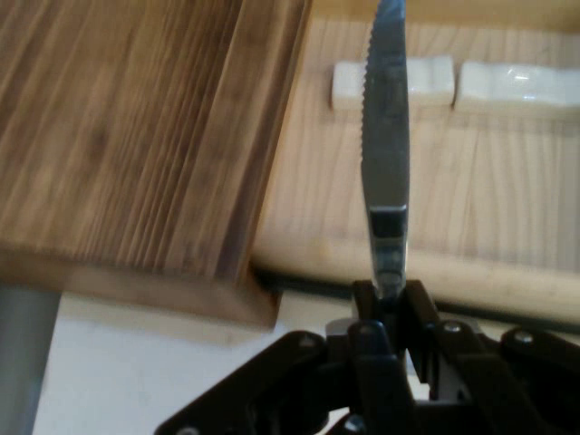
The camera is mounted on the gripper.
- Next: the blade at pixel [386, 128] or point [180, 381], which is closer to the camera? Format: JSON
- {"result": "blade at pixel [386, 128]"}
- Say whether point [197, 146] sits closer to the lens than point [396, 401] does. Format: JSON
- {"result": false}
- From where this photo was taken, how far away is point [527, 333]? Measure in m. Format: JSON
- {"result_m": 0.136}
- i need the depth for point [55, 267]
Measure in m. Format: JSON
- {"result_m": 0.394}
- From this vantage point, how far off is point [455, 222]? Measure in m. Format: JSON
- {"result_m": 0.450}
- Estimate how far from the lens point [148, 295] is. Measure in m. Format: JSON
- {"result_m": 0.422}
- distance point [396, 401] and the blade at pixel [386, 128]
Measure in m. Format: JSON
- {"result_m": 0.075}
